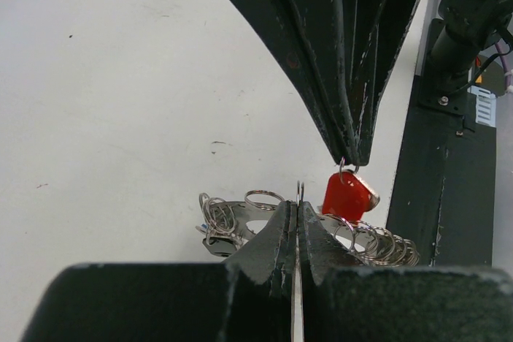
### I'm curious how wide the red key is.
Best guess: 2.2 centimeters.

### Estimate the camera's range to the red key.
Maybe 15.3 centimeters.

